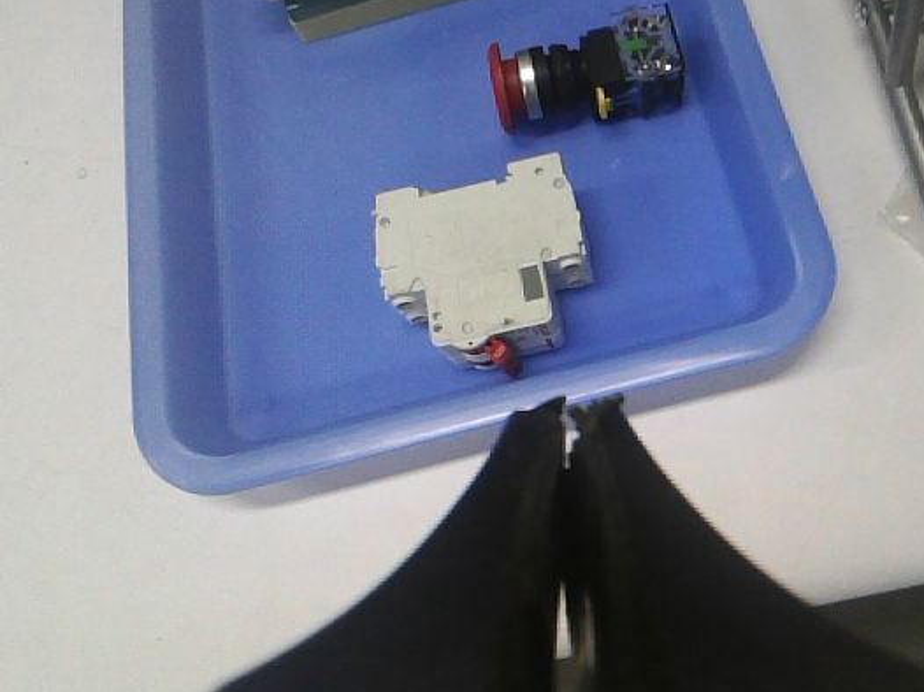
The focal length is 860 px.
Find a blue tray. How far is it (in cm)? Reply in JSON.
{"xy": [278, 371], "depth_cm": 34.5}
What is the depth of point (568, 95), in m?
0.348
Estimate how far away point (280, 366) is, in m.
0.346
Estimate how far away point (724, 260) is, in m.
0.336
